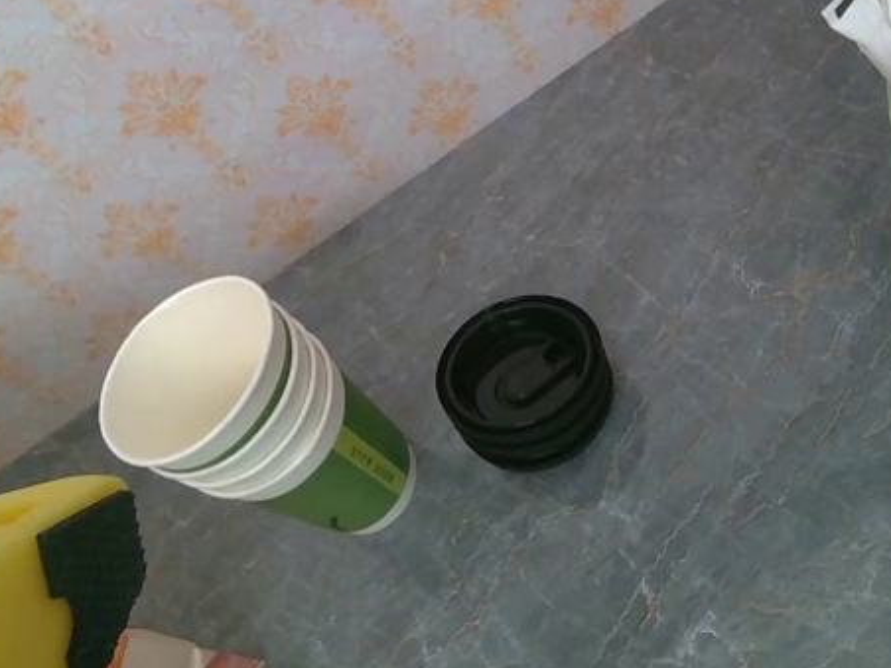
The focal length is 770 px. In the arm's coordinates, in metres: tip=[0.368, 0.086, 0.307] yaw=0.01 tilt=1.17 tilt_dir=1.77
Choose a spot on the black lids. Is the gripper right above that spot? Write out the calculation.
Black lids: at (525, 381)
Spot straight below the gripper: below the picture
Gap right in the picture ≈ -0.110 m
Gap up in the picture ≈ 0.161 m
Picture right, in the arm's axes = (cos(yaw), sin(yaw)) = (cos(0.01), sin(0.01)) = (1.000, 0.010)
Picture up, in the arm's axes = (-sin(yaw), cos(yaw)) = (-0.010, 1.000)
Move = gap right × picture right + gap up × picture up = -0.110 × (1.000, 0.010) + 0.161 × (-0.010, 1.000) = (-0.112, 0.160) m
Goal = tip + move = (0.368, 0.086) + (-0.112, 0.160) = (0.256, 0.246) m
Distance to move = √((-0.112)² + 0.160²) = 0.195 m
Lined up (within 0.02 m)? 0.195 ≥ 0.02, so no
